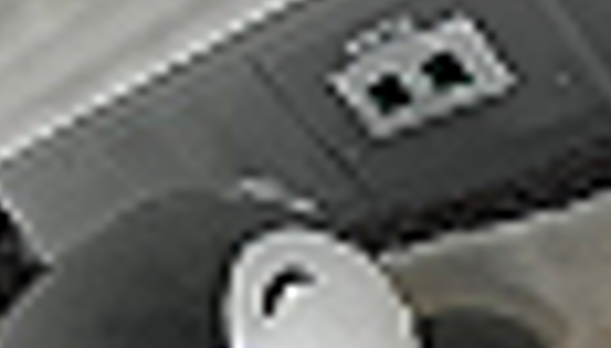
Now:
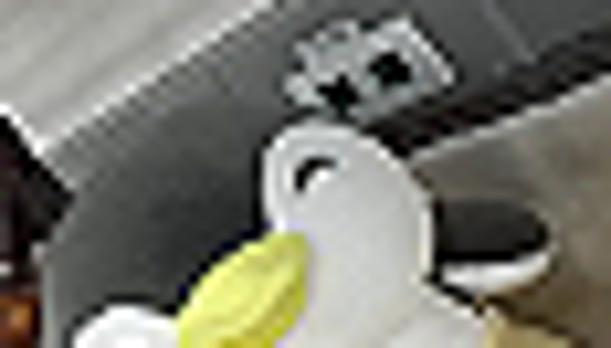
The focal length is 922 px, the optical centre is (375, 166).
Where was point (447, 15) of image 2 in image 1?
[511, 19]
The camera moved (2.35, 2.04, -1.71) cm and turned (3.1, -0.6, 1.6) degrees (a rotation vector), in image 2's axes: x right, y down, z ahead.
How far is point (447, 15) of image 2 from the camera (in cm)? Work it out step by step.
In image 1: (511, 19)
Lens distortion: small
Corrected for the turn = (511, 19) rotated by (-3.1, 0.6, -1.6) degrees = (516, 66)
Disparity in x = 516 − 447 = 69 px
Pixels from centre = 516 − 375 = 141 px
Depth = (focal length × move right − pixels from centre × move ahead) ÷ disparity = (922 × 2.35 − 141 × (-1.71)) ÷ 69 = (2166.7 − (-241.11)) ÷ 69 = 2407.81 ÷ 69 = 34.9 cm
